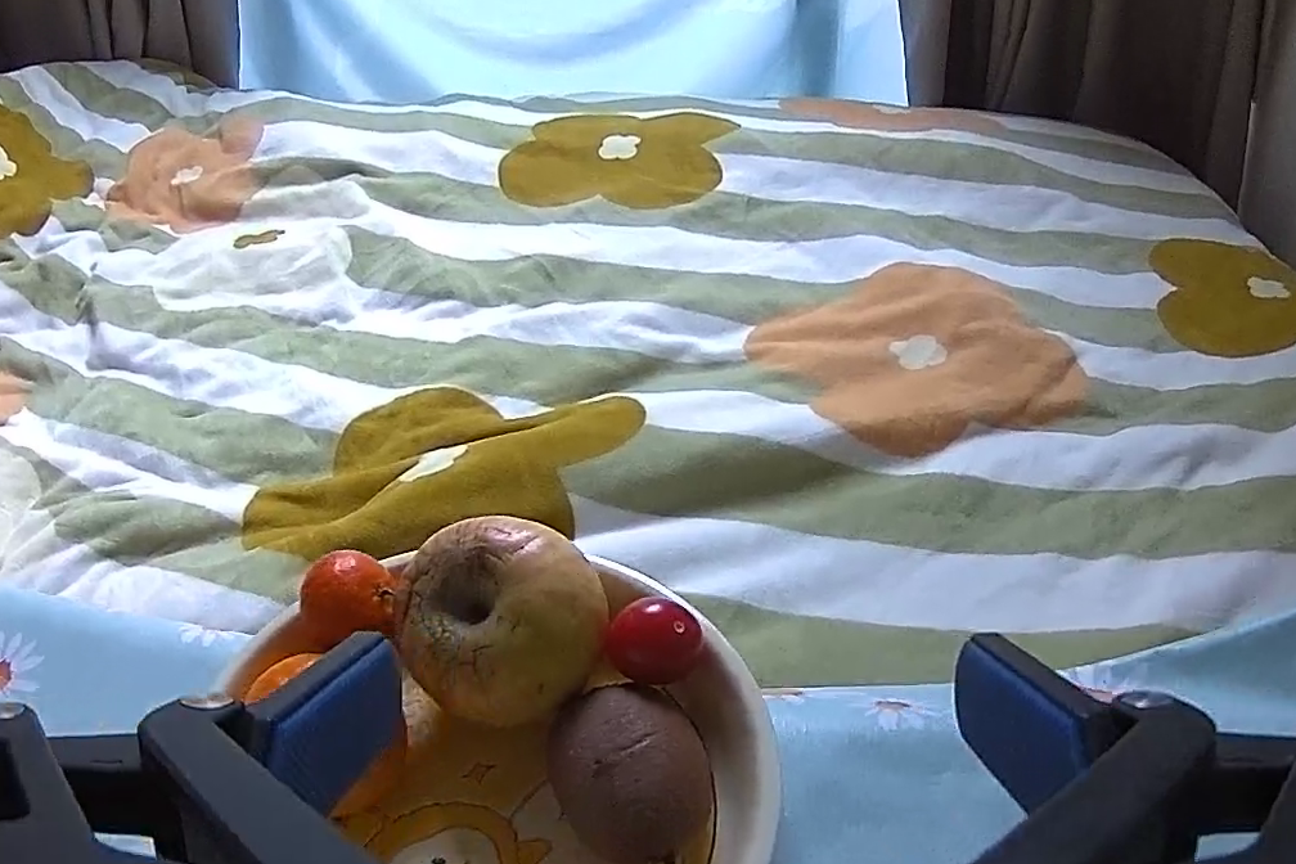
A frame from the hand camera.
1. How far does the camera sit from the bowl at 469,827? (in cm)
~29.3 centimeters.
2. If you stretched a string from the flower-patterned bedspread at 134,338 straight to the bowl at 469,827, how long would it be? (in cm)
~77.4 centimeters.
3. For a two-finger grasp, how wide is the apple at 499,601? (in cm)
~6.9 centimeters.
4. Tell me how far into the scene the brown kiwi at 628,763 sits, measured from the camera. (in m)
~0.275 meters.
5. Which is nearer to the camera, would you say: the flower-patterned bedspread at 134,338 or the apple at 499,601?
The apple.
